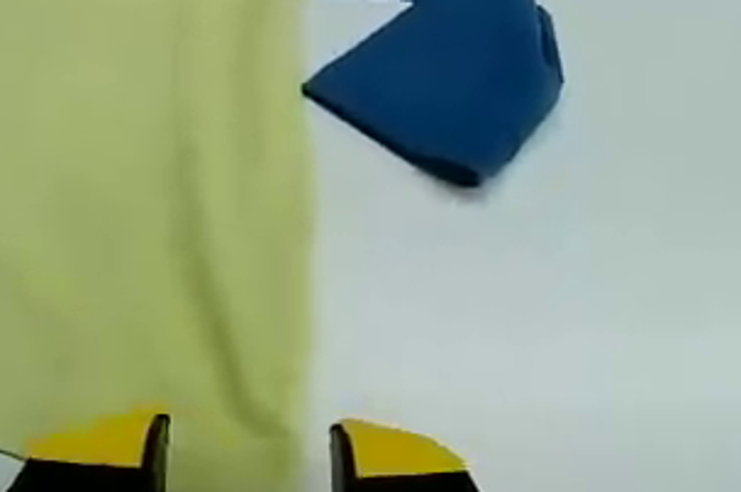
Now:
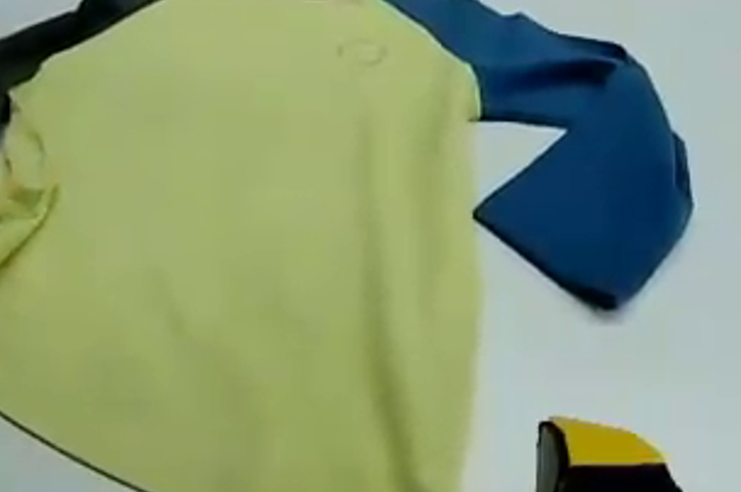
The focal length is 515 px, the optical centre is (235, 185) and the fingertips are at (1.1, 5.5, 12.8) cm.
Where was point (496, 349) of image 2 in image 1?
[333, 238]
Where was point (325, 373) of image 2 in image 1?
[135, 283]
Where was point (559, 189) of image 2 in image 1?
[403, 60]
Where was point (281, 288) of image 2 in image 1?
[83, 191]
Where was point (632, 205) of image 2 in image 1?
[489, 77]
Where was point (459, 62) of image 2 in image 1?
out of view
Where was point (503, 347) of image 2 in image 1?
[343, 235]
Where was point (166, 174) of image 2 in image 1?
out of view
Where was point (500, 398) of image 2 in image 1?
[344, 294]
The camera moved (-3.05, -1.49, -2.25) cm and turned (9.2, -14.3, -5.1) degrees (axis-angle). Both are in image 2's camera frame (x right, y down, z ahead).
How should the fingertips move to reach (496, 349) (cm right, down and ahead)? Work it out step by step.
In image 1: (333, 238)
Lens distortion: too large to triangulate
Estimated depth ~ 17.9 cm
Right of the camera ~ 10.4 cm
Down from the camera ~ 6.5 cm
Offset = (right, down, depth) - fingertips = (10.4, 6.5, 17.9) - (1.1, 5.5, 12.8) = (9.3, 1.0, 5.1) cm
Between the fingers? no
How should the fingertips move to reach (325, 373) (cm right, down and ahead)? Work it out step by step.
In image 1: (135, 283)
Lens distortion: too large to triangulate
Estimated depth ~ 18.7 cm
Right of the camera ~ 3.5 cm
Down from the camera ~ 7.3 cm
Offset = (right, down, depth) - fingertips = (3.5, 7.3, 18.7) - (1.1, 5.5, 12.8) = (2.4, 1.8, 5.9) cm
Between the fingers? no
